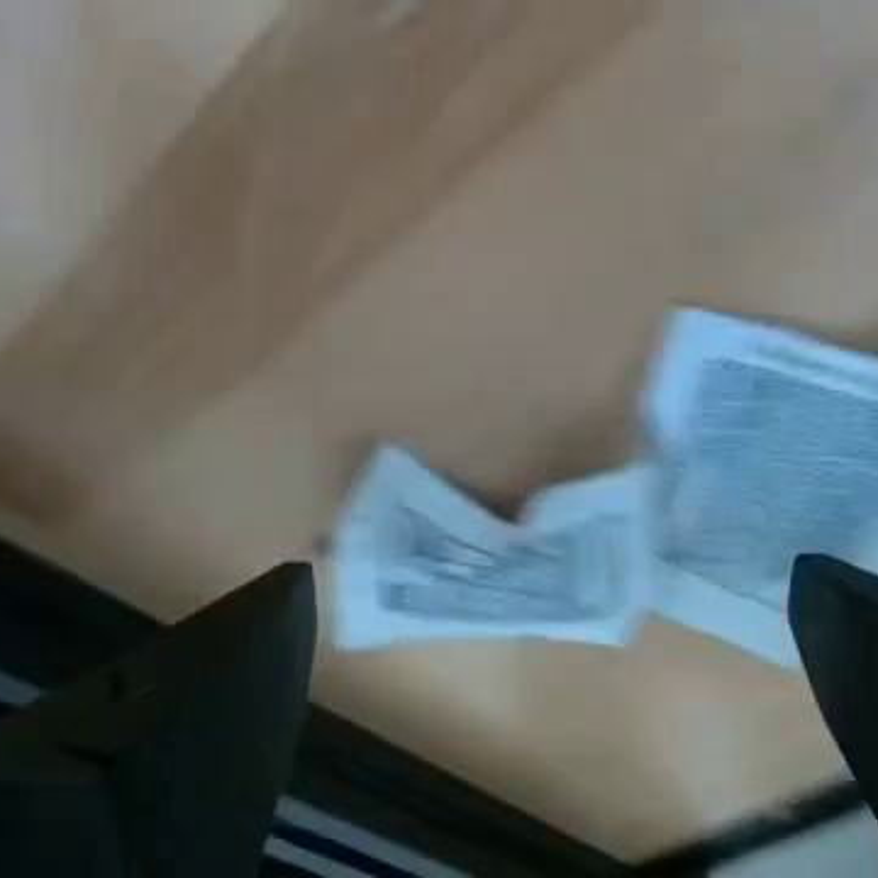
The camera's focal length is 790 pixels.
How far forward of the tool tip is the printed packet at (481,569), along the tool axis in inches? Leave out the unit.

0.4

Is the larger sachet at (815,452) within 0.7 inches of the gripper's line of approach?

nope

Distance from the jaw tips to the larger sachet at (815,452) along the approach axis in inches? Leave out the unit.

0.3

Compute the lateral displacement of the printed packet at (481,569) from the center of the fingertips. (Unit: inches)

0.4 left

